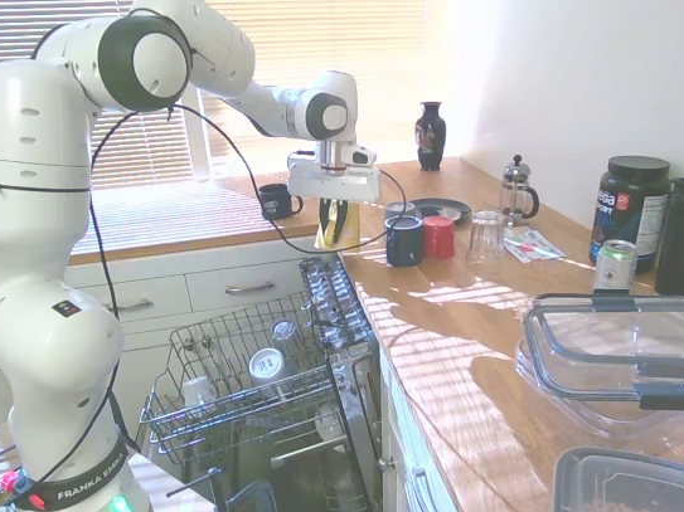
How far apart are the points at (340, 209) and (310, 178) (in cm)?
9.3
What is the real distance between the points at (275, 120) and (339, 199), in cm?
22.0
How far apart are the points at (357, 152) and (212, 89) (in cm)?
34.6
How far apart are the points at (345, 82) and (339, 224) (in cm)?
29.5
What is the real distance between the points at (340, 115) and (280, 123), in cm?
11.5
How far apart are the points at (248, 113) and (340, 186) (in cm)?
23.8
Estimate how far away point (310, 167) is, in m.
1.032
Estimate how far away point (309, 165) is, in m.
1.031
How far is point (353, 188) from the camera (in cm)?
102.4
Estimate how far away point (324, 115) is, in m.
0.890
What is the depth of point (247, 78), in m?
0.729
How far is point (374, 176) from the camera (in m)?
1.000
